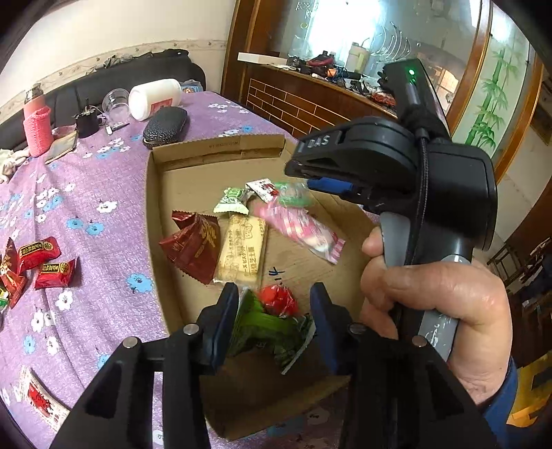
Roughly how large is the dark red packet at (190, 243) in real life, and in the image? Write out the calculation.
Actual size ≈ 4.9 cm
Endpoints: (183, 272), (199, 213)
Size in the image = √((199 - 183)² + (272 - 213)²) = 61 px
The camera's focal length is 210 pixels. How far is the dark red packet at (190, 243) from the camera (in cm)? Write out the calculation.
Depth = focal length × actual size / size in the image = 210 × 4.9 / 61 = 16.9 cm
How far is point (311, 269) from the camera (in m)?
0.200
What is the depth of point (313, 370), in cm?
14.0
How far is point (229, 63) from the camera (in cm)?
118.1
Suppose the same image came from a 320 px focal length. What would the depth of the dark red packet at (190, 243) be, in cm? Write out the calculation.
Depth = focal length × actual size / size in the image = 320 × 4.9 / 61 = 25.7 cm
